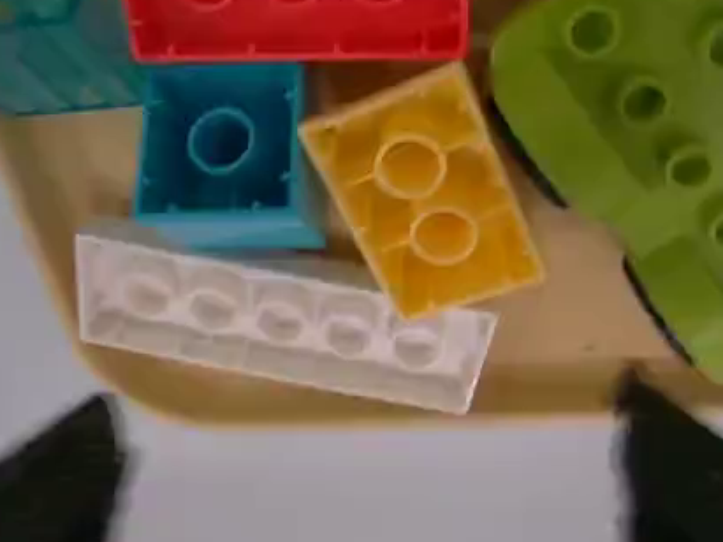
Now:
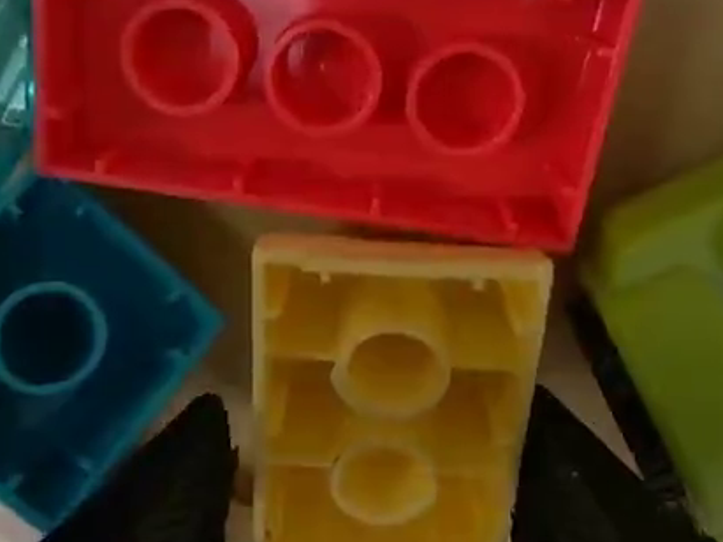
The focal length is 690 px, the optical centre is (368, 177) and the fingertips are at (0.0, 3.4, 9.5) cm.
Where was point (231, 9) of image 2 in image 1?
out of view
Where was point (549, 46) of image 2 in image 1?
out of view
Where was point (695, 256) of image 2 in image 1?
[537, 41]
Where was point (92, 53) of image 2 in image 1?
out of view
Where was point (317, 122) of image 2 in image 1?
out of view
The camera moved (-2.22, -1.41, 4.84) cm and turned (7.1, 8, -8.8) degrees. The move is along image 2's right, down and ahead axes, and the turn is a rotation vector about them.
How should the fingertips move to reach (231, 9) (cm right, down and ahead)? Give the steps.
In image 1: out of view, so can't triangulate
Depth by eye ≈ 7.7 cm
Right of the camera = (x − centre x) × depth ÷ focal length = (231 − 368) × 7.7 ÷ 690 = -1.5 cm
Down from the camera = (y − centre y) × depth ÷ focal length = (9 − 177) × 7.7 ÷ 690 = -1.9 cm
Offset = (right, down, depth) − fingertips = (-1.5, -1.9, 7.7) − (0.0, 3.4, 9.5) = (-1.5, -5.3, -1.8) cm
Between the fingers? no
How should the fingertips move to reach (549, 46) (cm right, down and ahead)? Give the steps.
In image 1: out of view, so can't triangulate
Depth by eye ≈ 8.0 cm
Right of the camera = (x − centre x) × depth ÷ focal length = (549 − 368) × 8.0 ÷ 690 = 2.1 cm
Down from the camera = (y − centre y) × depth ÷ focal length = (46 − 177) × 8.0 ÷ 690 = -1.5 cm
Offset = (right, down, depth) − fingertips = (2.1, -1.5, 8.0) − (0.0, 3.4, 9.5) = (2.1, -4.9, -1.5) cm
Between the fingers? no
